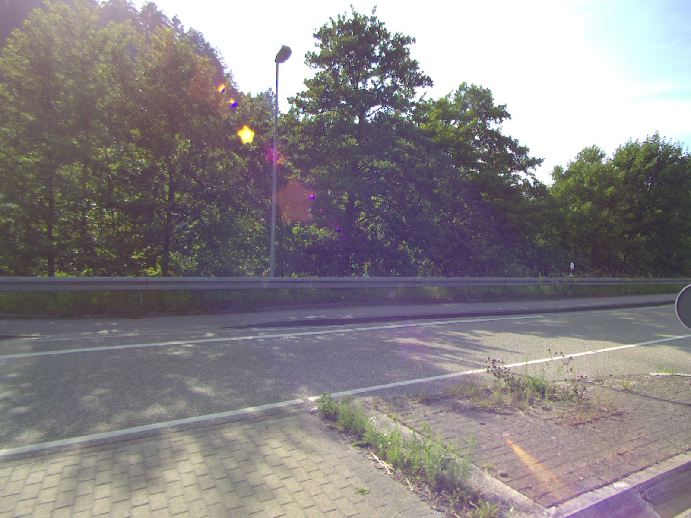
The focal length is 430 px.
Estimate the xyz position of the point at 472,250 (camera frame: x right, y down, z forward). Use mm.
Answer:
(6354, -414, 21002)

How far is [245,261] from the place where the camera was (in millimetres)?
15507

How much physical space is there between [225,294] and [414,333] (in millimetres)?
5358

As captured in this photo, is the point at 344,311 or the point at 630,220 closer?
the point at 344,311

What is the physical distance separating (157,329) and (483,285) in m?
10.6

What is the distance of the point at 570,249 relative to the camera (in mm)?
28108

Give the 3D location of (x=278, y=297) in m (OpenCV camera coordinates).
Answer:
(-1.85, 1.04, 12.03)

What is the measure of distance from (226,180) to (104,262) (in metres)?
4.19

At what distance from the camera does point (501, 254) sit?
2149 cm

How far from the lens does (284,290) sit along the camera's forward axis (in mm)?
12163

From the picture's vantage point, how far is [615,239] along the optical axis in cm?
2802

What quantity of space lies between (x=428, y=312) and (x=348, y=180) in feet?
21.4

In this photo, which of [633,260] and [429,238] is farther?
[633,260]

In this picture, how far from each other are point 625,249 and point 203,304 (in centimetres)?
3064

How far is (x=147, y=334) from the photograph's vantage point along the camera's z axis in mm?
8136

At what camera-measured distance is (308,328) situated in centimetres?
916

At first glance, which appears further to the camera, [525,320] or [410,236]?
[410,236]

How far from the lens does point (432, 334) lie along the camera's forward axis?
855 centimetres

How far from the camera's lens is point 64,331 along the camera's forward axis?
8649 mm

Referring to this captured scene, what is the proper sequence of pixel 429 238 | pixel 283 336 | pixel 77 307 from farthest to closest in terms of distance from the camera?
pixel 429 238, pixel 77 307, pixel 283 336

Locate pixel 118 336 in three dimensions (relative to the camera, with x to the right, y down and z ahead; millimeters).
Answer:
(-4124, 1371, 7980)

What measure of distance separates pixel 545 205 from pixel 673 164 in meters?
14.4

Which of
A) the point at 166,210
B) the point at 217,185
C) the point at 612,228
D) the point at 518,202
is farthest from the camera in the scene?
the point at 612,228
